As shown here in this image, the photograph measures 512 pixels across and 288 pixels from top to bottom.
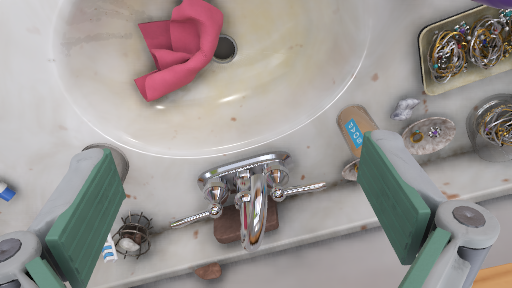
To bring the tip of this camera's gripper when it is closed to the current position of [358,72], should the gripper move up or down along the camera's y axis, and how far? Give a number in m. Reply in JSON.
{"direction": "up", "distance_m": 0.112}

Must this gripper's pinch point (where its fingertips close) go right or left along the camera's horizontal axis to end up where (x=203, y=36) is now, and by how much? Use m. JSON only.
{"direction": "left", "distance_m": 0.076}

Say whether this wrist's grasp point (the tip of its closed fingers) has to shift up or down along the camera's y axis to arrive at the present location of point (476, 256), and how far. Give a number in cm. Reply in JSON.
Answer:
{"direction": "down", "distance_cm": 2.2}

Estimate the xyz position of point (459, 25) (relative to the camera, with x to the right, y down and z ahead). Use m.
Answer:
(0.276, -0.161, 0.458)

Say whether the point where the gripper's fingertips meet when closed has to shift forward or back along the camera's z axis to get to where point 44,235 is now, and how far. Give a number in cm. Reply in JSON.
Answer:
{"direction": "back", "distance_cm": 4.0}

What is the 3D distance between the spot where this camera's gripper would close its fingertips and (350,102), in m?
0.419

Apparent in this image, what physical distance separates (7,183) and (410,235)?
659 millimetres

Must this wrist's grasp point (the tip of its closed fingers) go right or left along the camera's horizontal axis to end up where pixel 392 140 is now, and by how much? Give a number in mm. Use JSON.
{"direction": "right", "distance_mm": 55}

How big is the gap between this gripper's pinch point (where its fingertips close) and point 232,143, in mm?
427

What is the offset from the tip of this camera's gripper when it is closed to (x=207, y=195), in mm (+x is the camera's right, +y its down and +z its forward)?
(-72, 75, 406)

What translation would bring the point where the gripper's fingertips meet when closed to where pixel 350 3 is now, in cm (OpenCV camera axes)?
(13.6, -20.0, 32.6)

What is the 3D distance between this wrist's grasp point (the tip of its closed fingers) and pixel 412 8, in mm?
421

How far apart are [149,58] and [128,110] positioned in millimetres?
95

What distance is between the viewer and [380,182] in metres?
0.117

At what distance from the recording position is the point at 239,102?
60.6 centimetres

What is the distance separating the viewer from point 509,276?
32.2 centimetres

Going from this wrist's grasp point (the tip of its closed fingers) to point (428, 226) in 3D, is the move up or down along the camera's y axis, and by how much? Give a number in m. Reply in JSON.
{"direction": "down", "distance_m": 0.017}

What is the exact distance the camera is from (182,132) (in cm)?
58.4

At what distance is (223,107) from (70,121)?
24.5cm

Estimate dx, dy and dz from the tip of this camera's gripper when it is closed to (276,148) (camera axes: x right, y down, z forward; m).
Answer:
(0.040, 0.000, 0.425)
